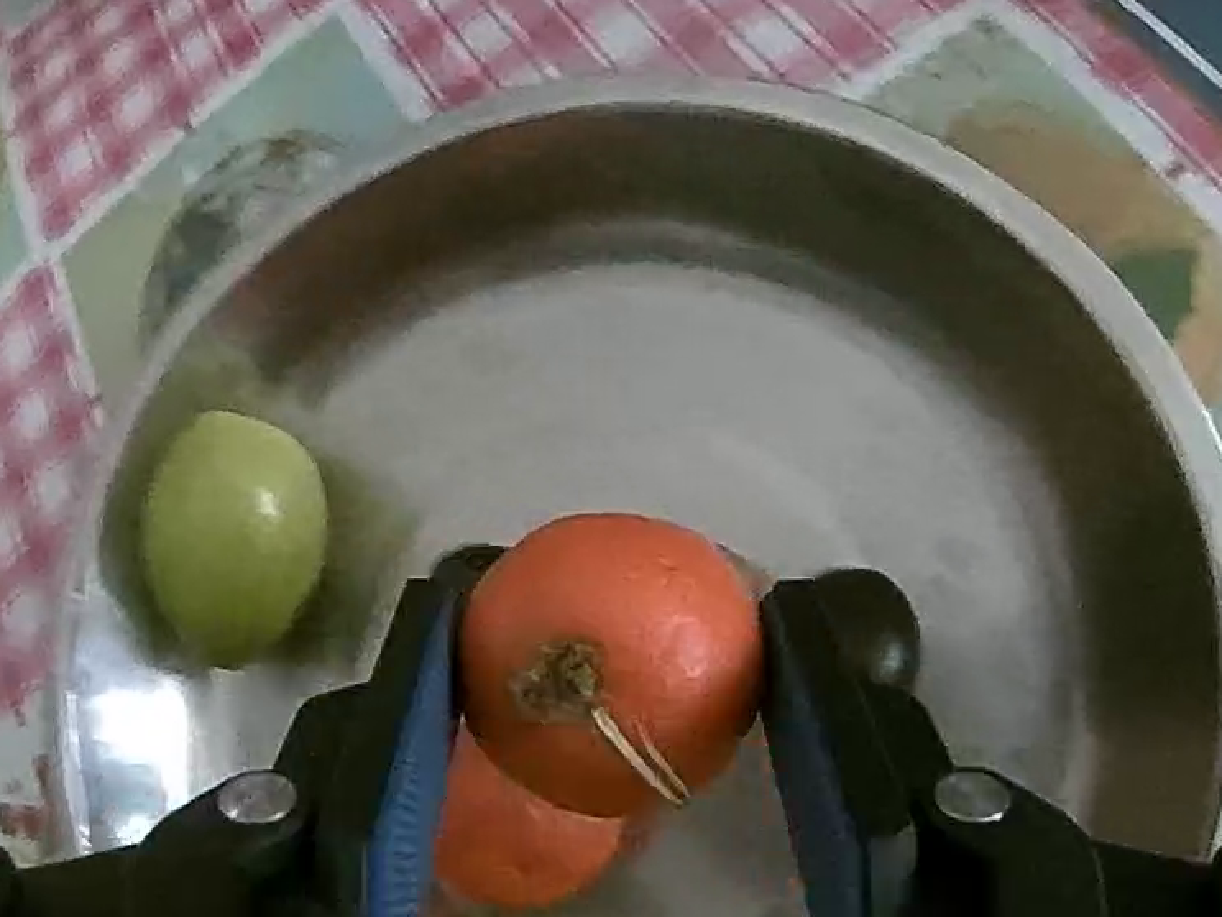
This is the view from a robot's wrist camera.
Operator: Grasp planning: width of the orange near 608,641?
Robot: ~3.4 centimeters.
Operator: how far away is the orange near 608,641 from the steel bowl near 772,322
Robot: ~10.7 centimeters.
